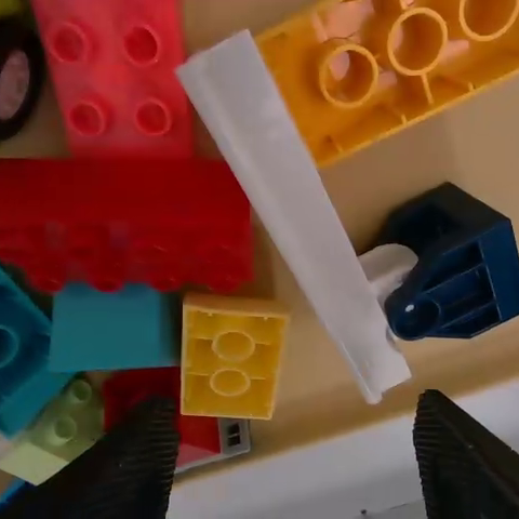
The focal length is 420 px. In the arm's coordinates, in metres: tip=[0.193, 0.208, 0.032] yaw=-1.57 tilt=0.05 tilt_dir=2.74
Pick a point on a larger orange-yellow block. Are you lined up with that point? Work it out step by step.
Larger orange-yellow block: pixel (407, 69)
Spot straight below the gripper: (299, 321)
Offset right in the picture ≈ 0.025 m
Offset up in the picture ≈ 0.068 m
Picture right, in the arm's axes = (cos(yaw), sin(yaw)) = (cos(-1.57), sin(-1.57)) = (0.001, -1.000)
Picture up, in the arm's axes = (-sin(yaw), cos(yaw)) = (1.000, 0.001)
Move = offset right × picture right + offset up × picture up = 0.025 × (0.001, -1.000) + 0.068 × (1.000, 0.001) = (0.068, -0.025) m
Goal = tip + move = (0.193, 0.208) + (0.068, -0.025) = (0.261, 0.183) m
Distance to move = √(0.068² + (-0.025)²) = 0.072 m
Lined up (within 0.02 m)? 0.072 ≥ 0.02, so no
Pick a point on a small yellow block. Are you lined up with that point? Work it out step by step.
Small yellow block: pixel (233, 357)
Spot straight below the gripper: (299, 321)
Offset right in the picture ≈ -0.020 m
Offset up in the picture ≈ -0.012 m
Picture right, in the arm's axes = (cos(yaw), sin(yaw)) = (cos(-1.57), sin(-1.57)) = (0.001, -1.000)
Picture up, in the arm's axes = (-sin(yaw), cos(yaw)) = (1.000, 0.001)
Move = offset right × picture right + offset up × picture up = -0.020 × (0.001, -1.000) + (-0.012) × (1.000, 0.001) = (-0.012, 0.020) m
Goal = tip + move = (0.193, 0.208) + (-0.012, 0.020) = (0.181, 0.228) m
Distance to move = √((-0.012)² + 0.020²) = 0.023 m
Lined up (within 0.02 m)? 0.023 ≥ 0.02, so no
